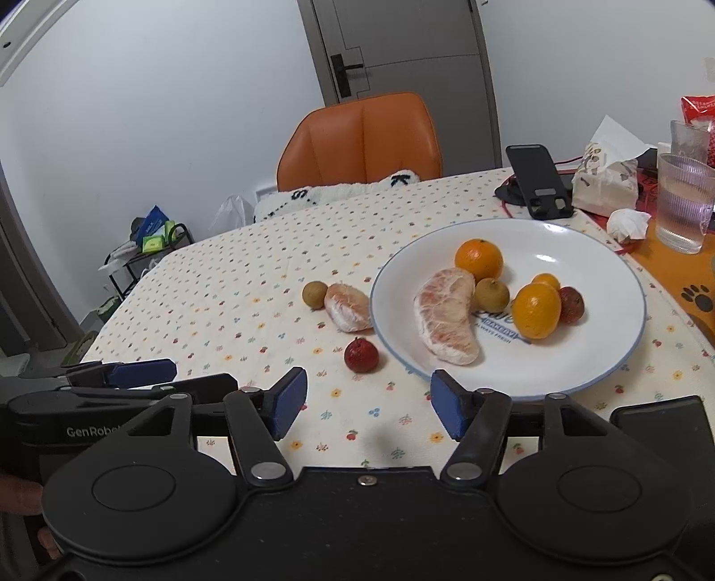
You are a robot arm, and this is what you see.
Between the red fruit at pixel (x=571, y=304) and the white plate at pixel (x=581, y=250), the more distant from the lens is the white plate.
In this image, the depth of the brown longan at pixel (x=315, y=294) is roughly 31cm.
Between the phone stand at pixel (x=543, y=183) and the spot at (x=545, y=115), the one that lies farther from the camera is the spot at (x=545, y=115).
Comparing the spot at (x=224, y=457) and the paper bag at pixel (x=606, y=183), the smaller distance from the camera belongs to the spot at (x=224, y=457).
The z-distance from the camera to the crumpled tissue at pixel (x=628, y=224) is 26cm.
